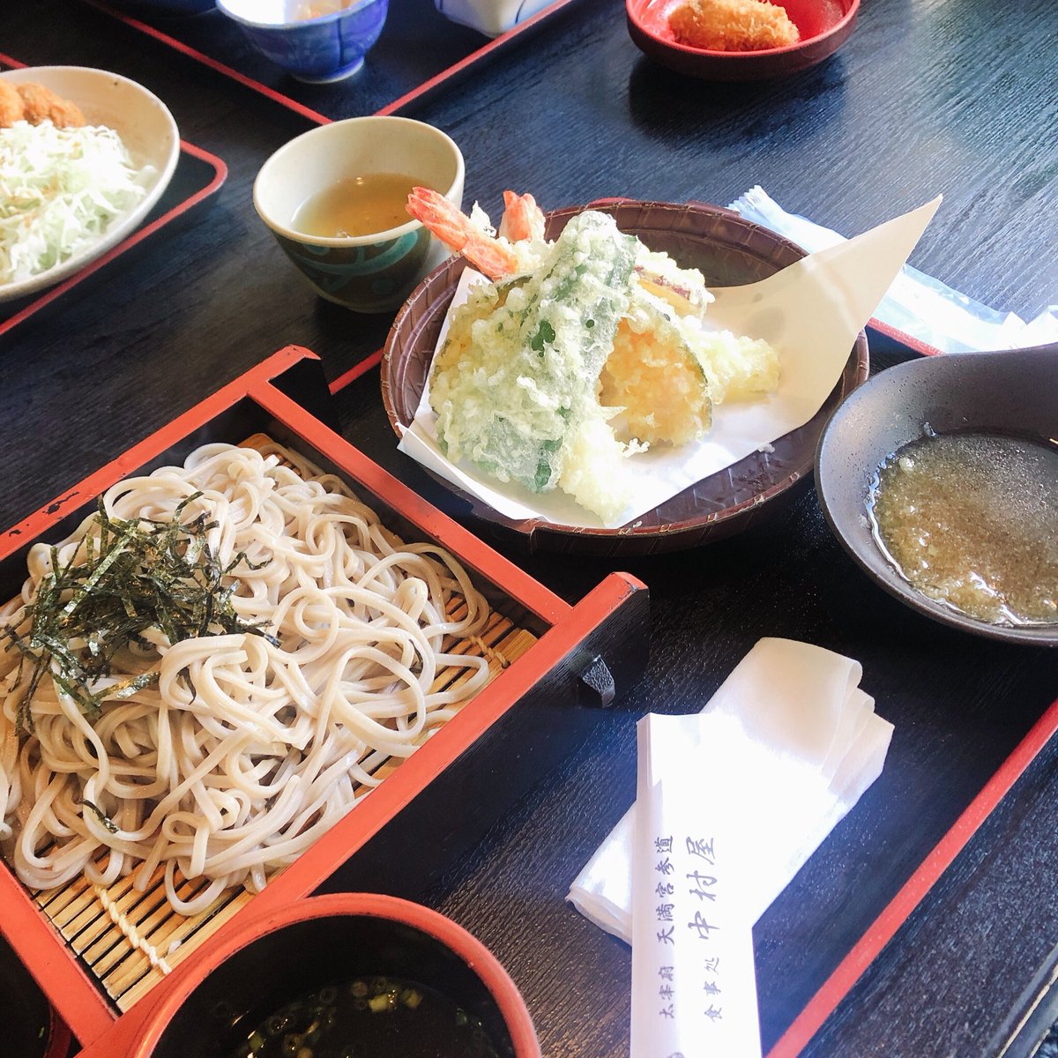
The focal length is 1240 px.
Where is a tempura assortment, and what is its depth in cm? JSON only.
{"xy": [577, 353], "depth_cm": 46.0}
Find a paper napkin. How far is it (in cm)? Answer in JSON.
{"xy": [778, 769], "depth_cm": 39.4}
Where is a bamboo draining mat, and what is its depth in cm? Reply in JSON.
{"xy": [149, 920], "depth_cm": 37.9}
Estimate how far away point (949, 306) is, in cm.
52.9
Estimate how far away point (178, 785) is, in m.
0.393
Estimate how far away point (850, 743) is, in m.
0.402
